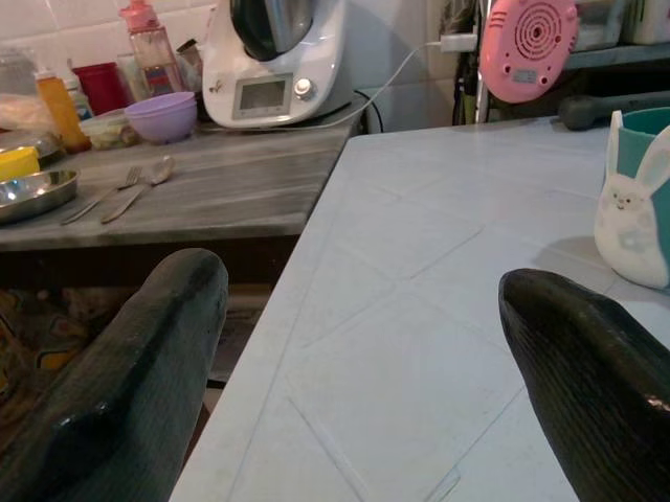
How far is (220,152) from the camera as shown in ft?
2.395

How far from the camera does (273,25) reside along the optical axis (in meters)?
0.778

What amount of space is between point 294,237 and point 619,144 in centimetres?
29.3

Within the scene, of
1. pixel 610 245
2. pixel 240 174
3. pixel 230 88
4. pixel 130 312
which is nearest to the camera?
pixel 130 312

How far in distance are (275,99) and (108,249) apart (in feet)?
1.388

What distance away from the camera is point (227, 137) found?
31.99 inches

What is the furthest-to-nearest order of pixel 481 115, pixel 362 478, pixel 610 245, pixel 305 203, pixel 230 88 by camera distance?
pixel 230 88, pixel 481 115, pixel 305 203, pixel 610 245, pixel 362 478

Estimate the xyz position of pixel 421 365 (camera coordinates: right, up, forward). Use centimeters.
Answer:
(4.5, -6.4, 23.4)

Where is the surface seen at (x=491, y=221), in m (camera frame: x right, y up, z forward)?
(0.134, 0.024, 0.373)

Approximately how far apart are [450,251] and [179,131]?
67.9 centimetres

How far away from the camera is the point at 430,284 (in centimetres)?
30.0

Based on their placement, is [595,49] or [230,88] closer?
[595,49]

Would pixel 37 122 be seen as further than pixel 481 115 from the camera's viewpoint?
Yes

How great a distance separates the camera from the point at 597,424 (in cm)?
6.7

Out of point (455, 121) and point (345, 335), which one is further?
point (455, 121)

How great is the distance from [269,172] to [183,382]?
21.14 inches

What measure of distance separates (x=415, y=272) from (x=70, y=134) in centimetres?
86.5

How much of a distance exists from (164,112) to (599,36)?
2.403ft

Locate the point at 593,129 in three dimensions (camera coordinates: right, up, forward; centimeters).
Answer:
(33.7, 15.9, 56.2)

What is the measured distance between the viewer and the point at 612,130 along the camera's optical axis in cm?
24.3

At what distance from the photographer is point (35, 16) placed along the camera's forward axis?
1.032 meters

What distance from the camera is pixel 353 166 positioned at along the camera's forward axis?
573 millimetres

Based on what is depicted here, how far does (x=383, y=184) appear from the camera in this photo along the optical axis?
49.4cm
